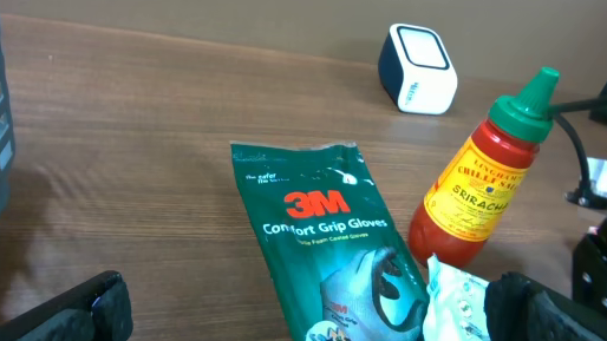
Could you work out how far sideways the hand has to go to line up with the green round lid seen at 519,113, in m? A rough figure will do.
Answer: 0.14 meters to the right
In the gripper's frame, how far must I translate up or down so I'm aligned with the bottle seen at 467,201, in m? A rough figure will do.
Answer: 0.09 meters down
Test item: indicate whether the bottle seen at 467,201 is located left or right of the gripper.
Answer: right
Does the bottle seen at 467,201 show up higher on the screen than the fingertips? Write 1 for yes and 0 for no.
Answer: 1
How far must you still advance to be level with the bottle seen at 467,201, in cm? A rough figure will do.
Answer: 18 centimeters
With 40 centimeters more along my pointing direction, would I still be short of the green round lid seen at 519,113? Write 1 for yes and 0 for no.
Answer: 0
